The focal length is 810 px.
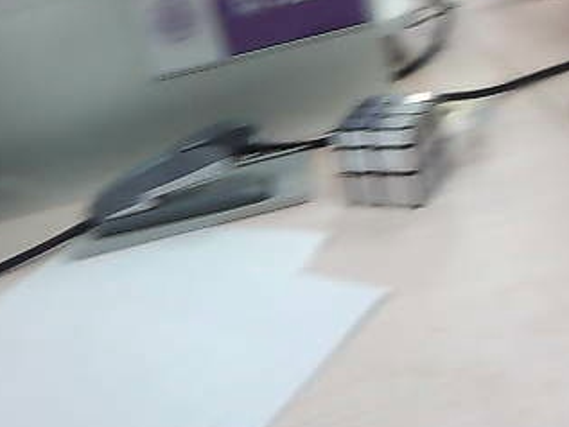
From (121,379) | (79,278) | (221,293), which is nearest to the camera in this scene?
(121,379)

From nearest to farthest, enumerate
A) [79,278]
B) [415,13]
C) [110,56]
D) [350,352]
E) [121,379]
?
[350,352]
[121,379]
[79,278]
[110,56]
[415,13]

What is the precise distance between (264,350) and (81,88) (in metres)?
0.32

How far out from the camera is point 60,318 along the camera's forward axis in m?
0.53

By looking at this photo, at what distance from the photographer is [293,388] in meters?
0.40

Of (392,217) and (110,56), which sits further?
(110,56)

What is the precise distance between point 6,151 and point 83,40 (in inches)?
4.73

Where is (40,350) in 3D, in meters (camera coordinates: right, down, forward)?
(-0.146, 0.082, 0.501)

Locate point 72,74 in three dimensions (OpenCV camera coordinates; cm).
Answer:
(-17.0, -11.2, 65.8)

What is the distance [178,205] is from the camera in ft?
1.98

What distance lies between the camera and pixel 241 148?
0.63m

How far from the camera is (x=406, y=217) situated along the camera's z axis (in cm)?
52.5

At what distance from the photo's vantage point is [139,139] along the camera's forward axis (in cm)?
68.7

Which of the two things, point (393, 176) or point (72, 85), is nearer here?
point (393, 176)

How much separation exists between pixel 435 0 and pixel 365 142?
47.8 centimetres

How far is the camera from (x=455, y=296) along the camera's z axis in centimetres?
43.5

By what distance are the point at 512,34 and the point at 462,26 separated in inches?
3.07

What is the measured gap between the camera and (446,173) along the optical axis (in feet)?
1.84

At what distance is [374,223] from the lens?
531 mm

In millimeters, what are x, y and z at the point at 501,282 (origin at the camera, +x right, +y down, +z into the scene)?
(116, 37, 436)

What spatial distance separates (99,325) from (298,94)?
26.8 centimetres

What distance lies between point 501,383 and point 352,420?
6.9 centimetres
